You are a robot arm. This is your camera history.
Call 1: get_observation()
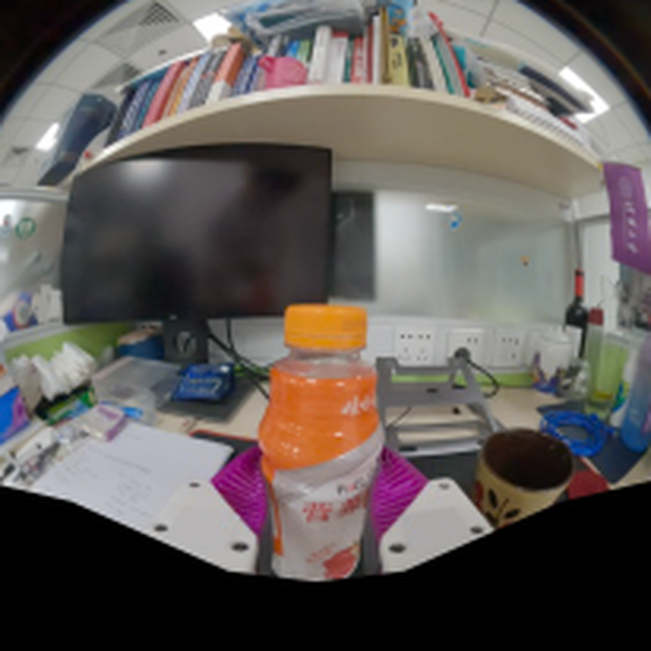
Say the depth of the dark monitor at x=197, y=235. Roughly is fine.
42 cm
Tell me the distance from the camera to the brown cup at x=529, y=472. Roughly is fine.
16 cm
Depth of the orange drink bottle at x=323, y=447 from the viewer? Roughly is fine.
9 cm
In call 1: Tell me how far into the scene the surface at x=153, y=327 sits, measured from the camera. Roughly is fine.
55 cm
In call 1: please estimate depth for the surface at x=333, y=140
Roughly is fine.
41 cm
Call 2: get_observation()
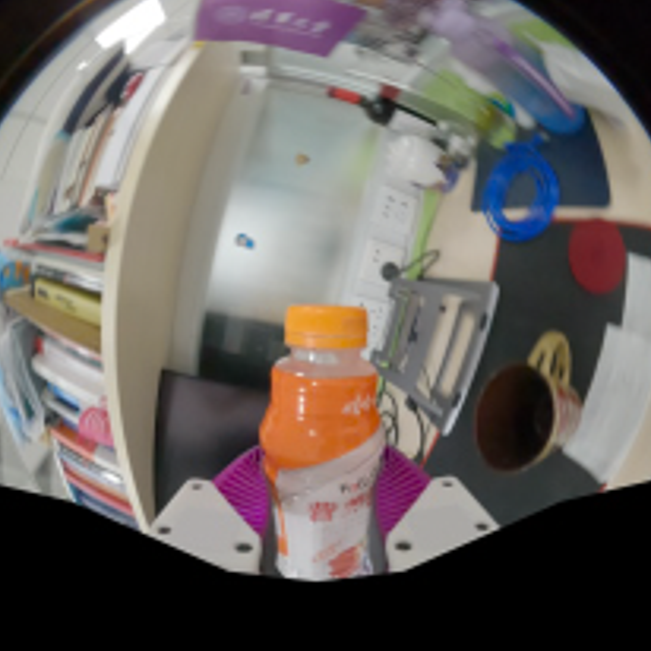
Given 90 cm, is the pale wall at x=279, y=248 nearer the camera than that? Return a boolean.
True
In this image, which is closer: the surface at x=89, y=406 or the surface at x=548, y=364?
The surface at x=548, y=364
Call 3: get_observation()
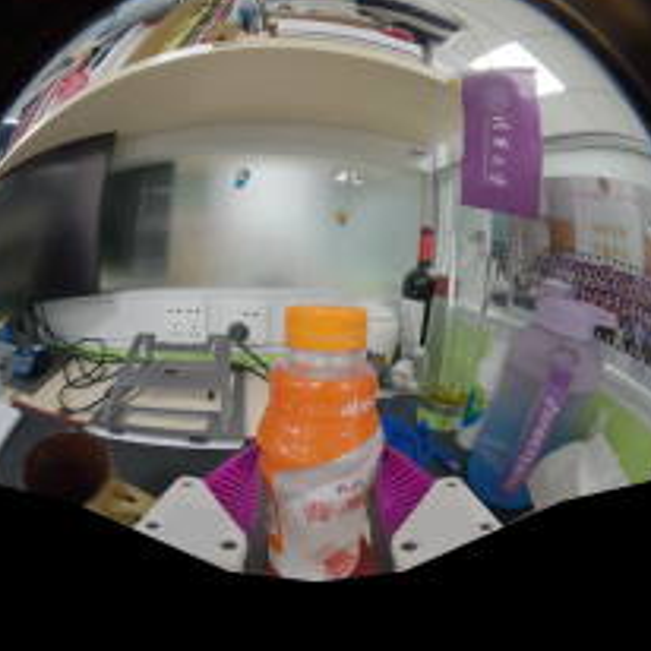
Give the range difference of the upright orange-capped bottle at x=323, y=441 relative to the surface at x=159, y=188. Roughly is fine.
-31 cm
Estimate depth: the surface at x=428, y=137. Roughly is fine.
41 cm
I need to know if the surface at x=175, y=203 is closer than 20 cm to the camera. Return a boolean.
False
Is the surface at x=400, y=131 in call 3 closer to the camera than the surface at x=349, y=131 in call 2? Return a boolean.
True
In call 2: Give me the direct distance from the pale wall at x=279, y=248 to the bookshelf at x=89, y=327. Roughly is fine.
38 cm
